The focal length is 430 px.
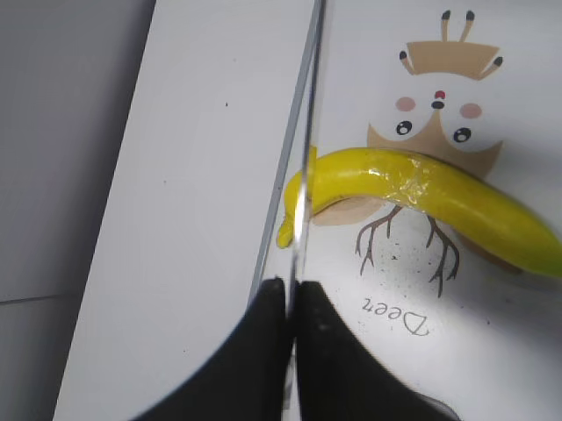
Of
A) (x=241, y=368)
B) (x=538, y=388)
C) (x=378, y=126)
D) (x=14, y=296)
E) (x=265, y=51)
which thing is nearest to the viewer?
(x=241, y=368)

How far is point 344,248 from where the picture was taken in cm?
31.6

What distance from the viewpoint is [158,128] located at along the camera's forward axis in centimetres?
40.2

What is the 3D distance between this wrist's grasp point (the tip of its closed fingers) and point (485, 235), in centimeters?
18.0

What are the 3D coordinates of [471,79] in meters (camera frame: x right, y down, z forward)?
(0.127, -0.080, 0.295)

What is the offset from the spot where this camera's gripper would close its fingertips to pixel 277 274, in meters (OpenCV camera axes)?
(-0.007, 0.027, 0.215)

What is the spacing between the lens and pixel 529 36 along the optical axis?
0.285 m

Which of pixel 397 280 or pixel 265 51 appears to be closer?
pixel 397 280

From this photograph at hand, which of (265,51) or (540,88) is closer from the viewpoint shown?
(540,88)

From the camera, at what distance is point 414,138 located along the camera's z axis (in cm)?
30.4

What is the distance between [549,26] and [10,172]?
0.422 metres

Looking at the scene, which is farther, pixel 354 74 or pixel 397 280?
pixel 354 74

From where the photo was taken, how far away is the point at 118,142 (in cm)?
44.8

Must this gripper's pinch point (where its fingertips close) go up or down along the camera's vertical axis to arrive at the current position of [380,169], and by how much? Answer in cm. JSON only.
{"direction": "up", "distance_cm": 5.0}

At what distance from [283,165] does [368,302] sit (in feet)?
0.406

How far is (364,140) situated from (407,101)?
40mm

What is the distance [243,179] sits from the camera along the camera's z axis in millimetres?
362

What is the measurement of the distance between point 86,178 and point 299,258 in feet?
0.791

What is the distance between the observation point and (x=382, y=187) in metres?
0.279

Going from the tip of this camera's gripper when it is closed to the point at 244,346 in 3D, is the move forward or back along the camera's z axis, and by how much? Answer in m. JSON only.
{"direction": "back", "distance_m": 0.037}

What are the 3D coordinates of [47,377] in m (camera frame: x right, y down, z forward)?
(-0.243, 0.186, 0.448)

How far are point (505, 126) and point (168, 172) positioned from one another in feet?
0.899

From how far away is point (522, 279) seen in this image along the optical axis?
0.270m

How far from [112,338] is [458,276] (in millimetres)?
305

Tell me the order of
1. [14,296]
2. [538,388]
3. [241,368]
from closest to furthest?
[241,368], [538,388], [14,296]

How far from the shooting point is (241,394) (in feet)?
0.219

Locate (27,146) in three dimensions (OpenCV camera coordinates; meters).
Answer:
(-0.222, -0.044, 0.376)
